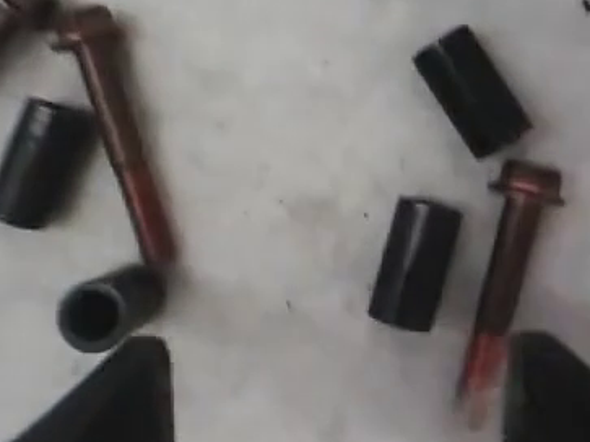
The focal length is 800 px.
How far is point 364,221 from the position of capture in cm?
22.6

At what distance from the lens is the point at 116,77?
226mm

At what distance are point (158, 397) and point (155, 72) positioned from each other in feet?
0.449

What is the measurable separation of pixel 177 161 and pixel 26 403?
8.2 cm

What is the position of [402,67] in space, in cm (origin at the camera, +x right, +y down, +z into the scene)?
(3.0, -4.4, 22.3)

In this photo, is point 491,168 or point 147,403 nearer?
point 147,403

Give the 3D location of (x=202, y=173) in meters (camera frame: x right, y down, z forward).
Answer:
(-0.026, -0.014, 0.230)

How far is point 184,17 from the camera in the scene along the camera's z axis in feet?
0.750

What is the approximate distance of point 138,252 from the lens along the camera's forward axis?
9.17 inches

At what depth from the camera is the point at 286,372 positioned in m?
0.230

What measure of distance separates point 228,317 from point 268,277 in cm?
1.6

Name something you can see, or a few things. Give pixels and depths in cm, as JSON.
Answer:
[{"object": "white desk", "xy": [308, 12], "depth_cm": 22.5}]

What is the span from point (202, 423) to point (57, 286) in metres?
0.057

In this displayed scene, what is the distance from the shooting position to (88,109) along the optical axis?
23.3 centimetres

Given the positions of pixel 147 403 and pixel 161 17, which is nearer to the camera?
pixel 147 403

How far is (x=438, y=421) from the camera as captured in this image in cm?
22.7

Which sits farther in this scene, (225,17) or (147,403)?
(225,17)

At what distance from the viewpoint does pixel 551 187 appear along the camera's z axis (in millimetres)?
211
